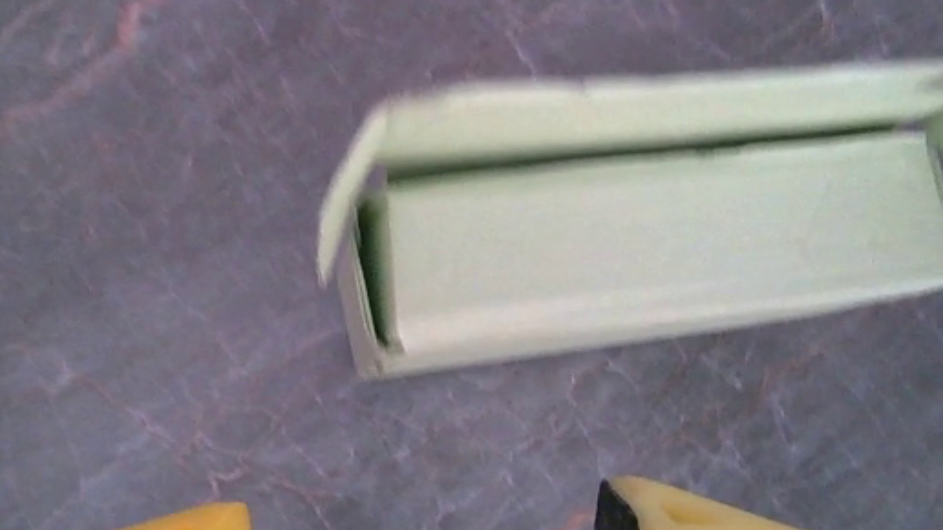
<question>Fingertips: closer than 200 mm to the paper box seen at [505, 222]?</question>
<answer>yes</answer>
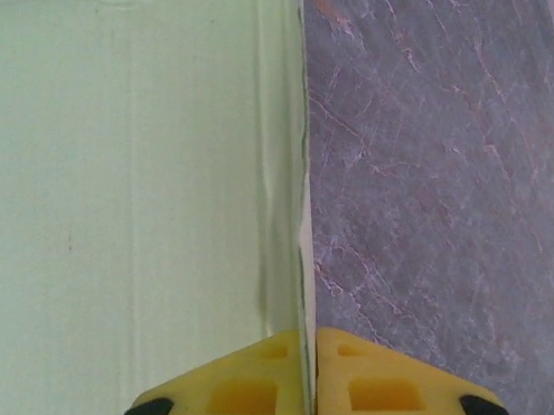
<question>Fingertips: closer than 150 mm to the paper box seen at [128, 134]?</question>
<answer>yes</answer>
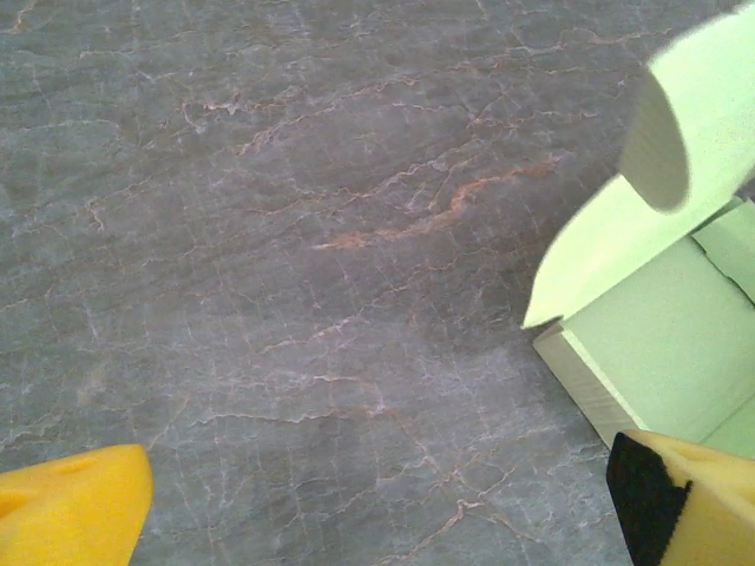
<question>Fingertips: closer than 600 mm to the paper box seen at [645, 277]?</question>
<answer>yes</answer>
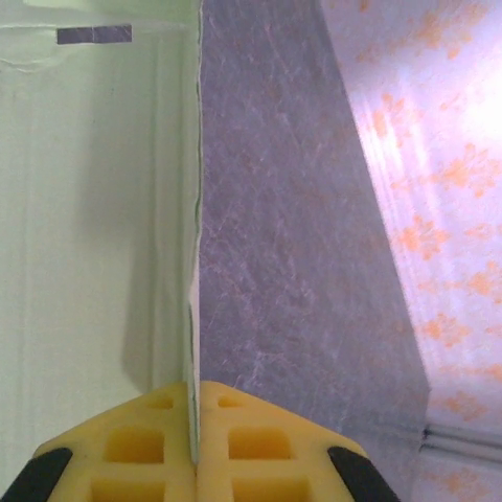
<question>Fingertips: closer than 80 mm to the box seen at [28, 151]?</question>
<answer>no</answer>
